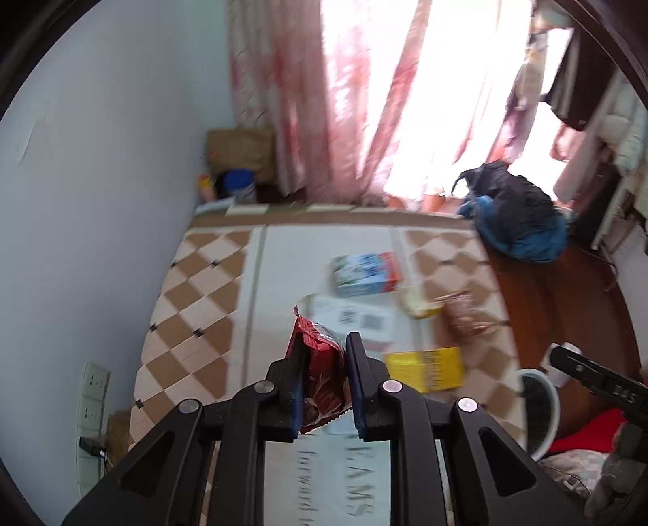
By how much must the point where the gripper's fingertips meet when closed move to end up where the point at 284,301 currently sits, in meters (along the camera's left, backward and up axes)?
(0.056, -0.205, -0.003)

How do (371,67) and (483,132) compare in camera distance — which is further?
(483,132)

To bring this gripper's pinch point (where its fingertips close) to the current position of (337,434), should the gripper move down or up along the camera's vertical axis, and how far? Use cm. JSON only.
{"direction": "down", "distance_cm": 14.7}

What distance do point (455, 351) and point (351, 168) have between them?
0.828 m

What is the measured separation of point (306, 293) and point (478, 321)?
259 mm

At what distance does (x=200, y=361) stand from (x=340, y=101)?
831mm

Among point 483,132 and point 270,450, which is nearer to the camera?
point 270,450

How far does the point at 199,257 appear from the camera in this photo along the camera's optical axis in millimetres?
377

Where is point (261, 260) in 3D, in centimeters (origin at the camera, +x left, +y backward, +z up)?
(10.0, -37.6, 2.1)

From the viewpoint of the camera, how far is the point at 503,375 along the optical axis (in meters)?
0.267

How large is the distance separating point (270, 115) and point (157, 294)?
82.1 cm

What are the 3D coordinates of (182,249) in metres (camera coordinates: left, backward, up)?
(0.255, -0.386, 0.043)

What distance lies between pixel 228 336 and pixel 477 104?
113.8 centimetres

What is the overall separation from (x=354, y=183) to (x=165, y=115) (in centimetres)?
80.3

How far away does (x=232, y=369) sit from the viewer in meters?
0.278

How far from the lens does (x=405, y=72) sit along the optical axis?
57.7 cm

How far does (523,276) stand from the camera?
0.901 metres

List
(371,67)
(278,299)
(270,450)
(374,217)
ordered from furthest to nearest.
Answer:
(371,67) → (374,217) → (278,299) → (270,450)

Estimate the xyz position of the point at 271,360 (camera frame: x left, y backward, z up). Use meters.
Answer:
(0.066, -0.287, -0.107)

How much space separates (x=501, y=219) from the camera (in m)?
0.821

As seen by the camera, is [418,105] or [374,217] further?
[418,105]

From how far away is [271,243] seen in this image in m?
0.395

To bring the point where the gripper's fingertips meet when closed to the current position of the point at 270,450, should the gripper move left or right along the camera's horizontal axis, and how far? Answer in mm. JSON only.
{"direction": "left", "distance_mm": 62}

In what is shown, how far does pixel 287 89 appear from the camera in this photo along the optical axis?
2.277 ft

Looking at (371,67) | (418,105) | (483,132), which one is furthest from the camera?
(483,132)

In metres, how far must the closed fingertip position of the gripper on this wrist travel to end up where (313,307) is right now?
0.166

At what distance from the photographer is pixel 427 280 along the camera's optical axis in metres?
0.360
